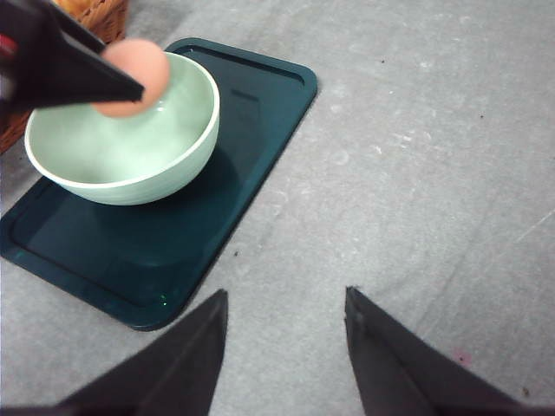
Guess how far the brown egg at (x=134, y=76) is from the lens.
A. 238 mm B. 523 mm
A.
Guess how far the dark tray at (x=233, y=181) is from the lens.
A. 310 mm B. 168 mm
A.
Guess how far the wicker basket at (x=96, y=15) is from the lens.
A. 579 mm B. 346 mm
B.
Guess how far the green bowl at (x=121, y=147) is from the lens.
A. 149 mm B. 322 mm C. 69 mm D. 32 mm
B.
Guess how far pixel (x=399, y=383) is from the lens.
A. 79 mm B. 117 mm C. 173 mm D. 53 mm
A.
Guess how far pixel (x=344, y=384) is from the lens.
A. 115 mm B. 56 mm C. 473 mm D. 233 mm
D.
